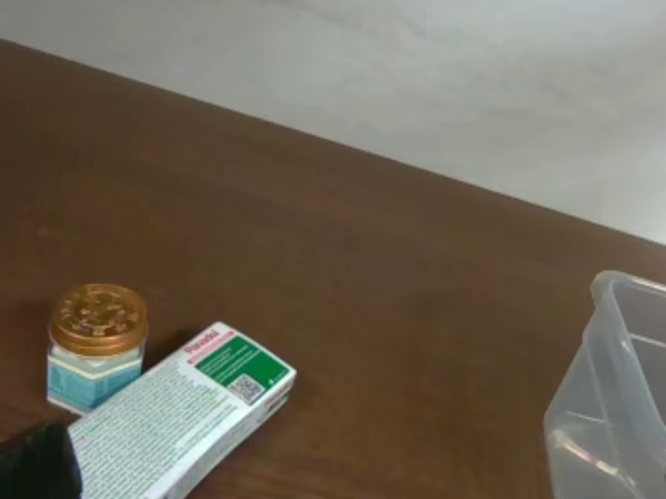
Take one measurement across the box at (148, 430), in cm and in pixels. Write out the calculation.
Actual span ~ 5.0 cm
Edges: (116, 396), (198, 481)
Apparent span = sqrt((198 - 116)**2 + (481 - 396)**2) = 118 px
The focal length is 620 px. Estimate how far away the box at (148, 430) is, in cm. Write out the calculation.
Distance = focal length * actual span / apparent span = 620 * 5.0 / 118 = 26.3 cm
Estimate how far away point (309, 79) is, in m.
0.614
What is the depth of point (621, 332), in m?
0.290
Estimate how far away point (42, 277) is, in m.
0.350
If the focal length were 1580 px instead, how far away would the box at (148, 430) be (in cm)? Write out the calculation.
Distance = focal length * actual span / apparent span = 1580 * 5.0 / 118 = 66.9 cm
